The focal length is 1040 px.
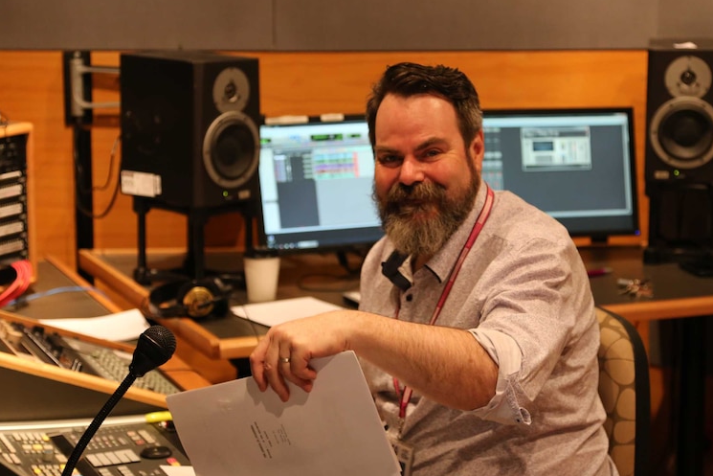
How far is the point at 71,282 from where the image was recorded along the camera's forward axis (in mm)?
2903

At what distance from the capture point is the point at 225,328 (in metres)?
2.49

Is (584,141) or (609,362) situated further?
(584,141)

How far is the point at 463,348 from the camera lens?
1.43 m

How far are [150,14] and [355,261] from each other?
972mm

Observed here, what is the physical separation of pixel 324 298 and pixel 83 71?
1023mm

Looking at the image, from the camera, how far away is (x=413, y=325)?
1433 millimetres

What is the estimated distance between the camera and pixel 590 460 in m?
1.74

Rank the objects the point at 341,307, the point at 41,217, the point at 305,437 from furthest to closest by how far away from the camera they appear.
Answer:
the point at 41,217 → the point at 341,307 → the point at 305,437

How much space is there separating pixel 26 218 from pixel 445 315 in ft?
4.47

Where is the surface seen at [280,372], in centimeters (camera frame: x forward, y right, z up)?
(131, -10, -17)

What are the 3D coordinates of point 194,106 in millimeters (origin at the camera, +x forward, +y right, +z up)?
(2613, -410, 332)

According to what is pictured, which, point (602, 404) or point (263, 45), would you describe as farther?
point (263, 45)

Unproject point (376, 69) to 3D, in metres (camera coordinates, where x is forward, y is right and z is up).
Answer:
(3.31, 0.06, 0.54)

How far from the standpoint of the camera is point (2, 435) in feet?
5.50

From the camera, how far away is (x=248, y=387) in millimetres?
1341

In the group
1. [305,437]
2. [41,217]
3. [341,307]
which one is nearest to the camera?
[305,437]

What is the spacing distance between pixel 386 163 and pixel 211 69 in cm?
92

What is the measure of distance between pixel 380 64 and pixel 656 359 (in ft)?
4.42

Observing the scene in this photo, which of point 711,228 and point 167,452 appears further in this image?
point 711,228

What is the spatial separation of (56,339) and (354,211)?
115cm

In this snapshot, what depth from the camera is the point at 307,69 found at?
3.27 metres

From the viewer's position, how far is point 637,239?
3457 mm
